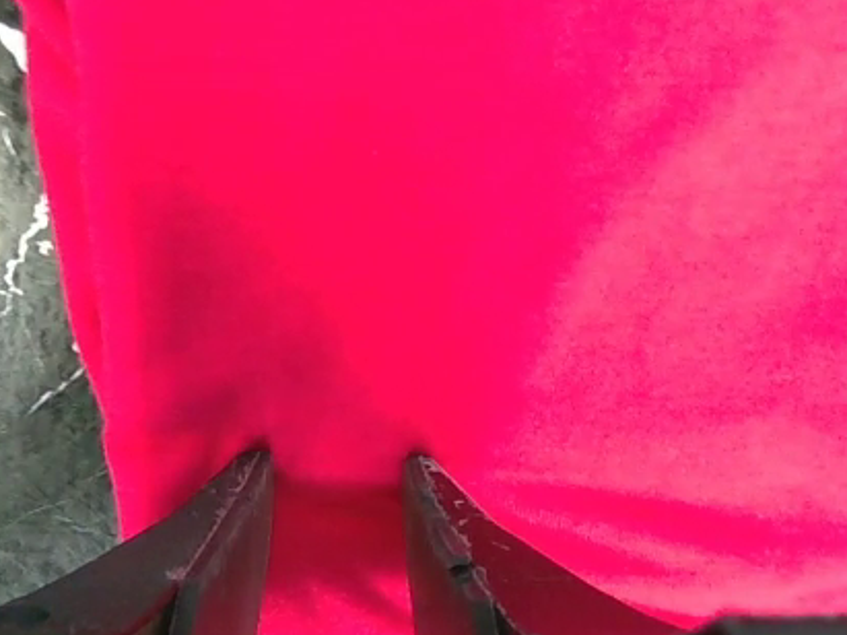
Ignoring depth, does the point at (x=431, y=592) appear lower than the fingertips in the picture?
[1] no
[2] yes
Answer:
2
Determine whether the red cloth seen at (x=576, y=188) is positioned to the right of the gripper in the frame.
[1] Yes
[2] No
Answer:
1
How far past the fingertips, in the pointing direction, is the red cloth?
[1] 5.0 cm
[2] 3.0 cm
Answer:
2
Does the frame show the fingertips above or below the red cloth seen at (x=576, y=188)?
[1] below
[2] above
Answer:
1
